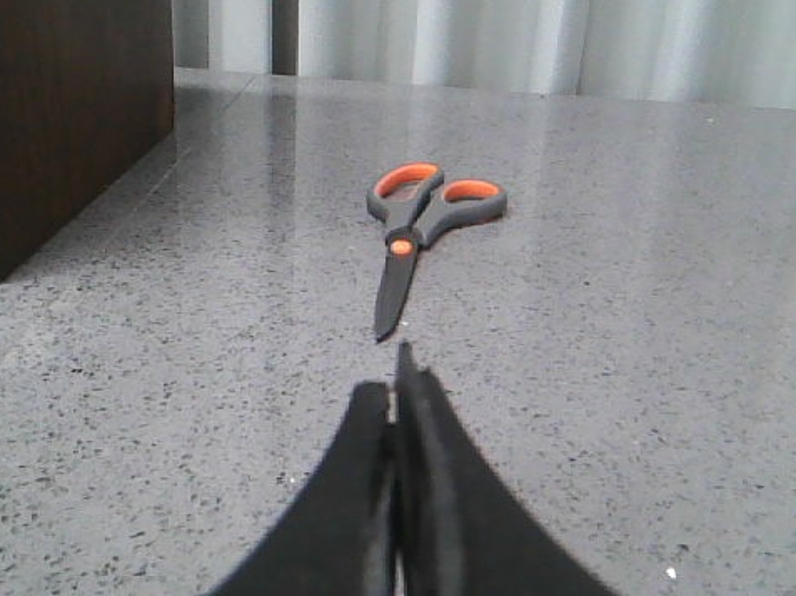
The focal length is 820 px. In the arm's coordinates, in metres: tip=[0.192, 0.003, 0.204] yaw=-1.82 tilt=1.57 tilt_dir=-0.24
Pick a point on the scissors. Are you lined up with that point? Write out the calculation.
Scissors: at (416, 231)
Going straight down, the gripper lands: below the picture
Offset right in the picture ≈ 0.012 m
Offset up in the picture ≈ 0.298 m
Picture right, in the arm's axes = (cos(yaw), sin(yaw)) = (cos(-1.82), sin(-1.82)) = (-0.247, -0.969)
Picture up, in the arm's axes = (-sin(yaw), cos(yaw)) = (0.969, -0.247)
Move = offset right × picture right + offset up × picture up = 0.012 × (-0.247, -0.969) + 0.298 × (0.969, -0.247) = (0.286, -0.085) m
Target = tip + move = (0.192, 0.003) + (0.286, -0.085) = (0.478, -0.082) m
Distance to move = √(0.286² + (-0.085)²) = 0.298 m
Lined up (within 0.02 m)? 0.298 ≥ 0.02, so no
